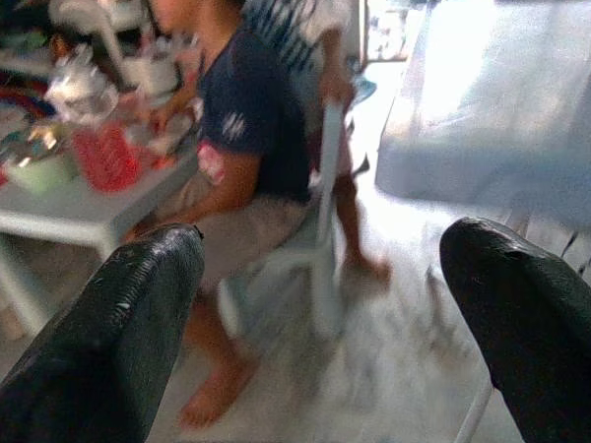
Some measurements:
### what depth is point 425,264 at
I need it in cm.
The depth is 129.1 cm.

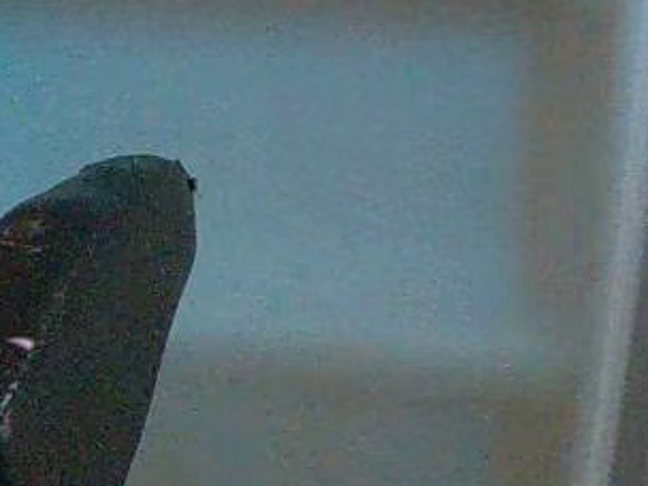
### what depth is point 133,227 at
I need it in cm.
The depth is 8.6 cm.

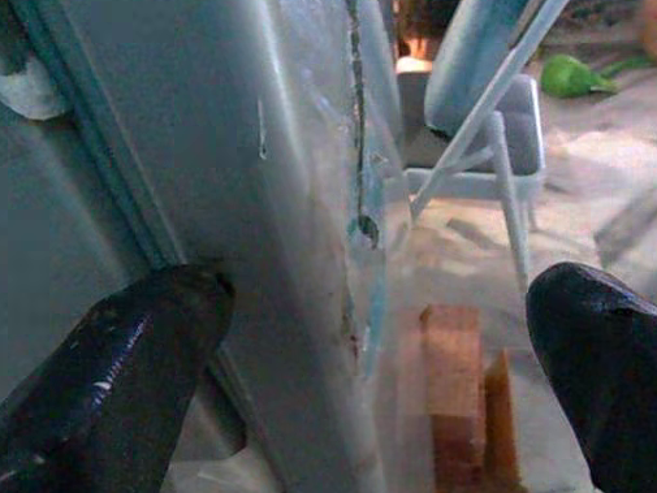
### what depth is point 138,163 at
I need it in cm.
The depth is 8.8 cm.

